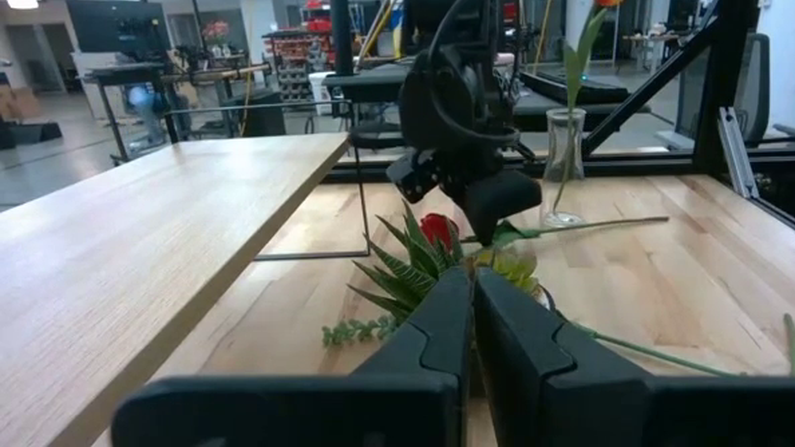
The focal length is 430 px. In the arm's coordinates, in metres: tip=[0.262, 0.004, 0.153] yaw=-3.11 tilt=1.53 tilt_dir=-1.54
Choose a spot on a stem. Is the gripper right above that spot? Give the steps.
Stem: pixel (790, 320)
Where the gripper would land: below the picture
Offset right in the picture ≈ 0.296 m
Offset up in the picture ≈ 0.221 m
Picture right, in the arm's axes = (cos(yaw), sin(yaw)) = (cos(-3.11), sin(-3.11)) = (-1.000, -0.032)
Picture up, in the arm's axes = (-sin(yaw), cos(yaw)) = (0.032, -1.000)
Move = offset right × picture right + offset up × picture up = 0.296 × (-1.000, -0.032) + 0.221 × (0.032, -1.000) = (-0.289, -0.230) m
Goal = tip + move = (0.262, 0.004) + (-0.289, -0.230) = (-0.027, -0.226) m
Distance to move = √((-0.289)² + (-0.230)²) = 0.369 m
Lined up (within 0.02 m)? 0.369 ≥ 0.02, so no
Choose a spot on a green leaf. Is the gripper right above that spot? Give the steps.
Green leaf: pixel (396, 288)
Where the gripper would land: below the picture
Offset right in the picture ≈ -0.041 m
Offset up in the picture ≈ 0.164 m
Picture right, in the arm's axes = (cos(yaw), sin(yaw)) = (cos(-3.11), sin(-3.11)) = (-1.000, -0.032)
Picture up, in the arm's axes = (-sin(yaw), cos(yaw)) = (0.032, -1.000)
Move = offset right × picture right + offset up × picture up = -0.041 × (-1.000, -0.032) + 0.164 × (0.032, -1.000) = (0.046, -0.163) m
Goal = tip + move = (0.262, 0.004) + (0.046, -0.163) = (0.308, -0.159) m
Distance to move = √(0.046² + (-0.163)²) = 0.169 m
Lined up (within 0.02 m)? 0.169 ≥ 0.02, so no
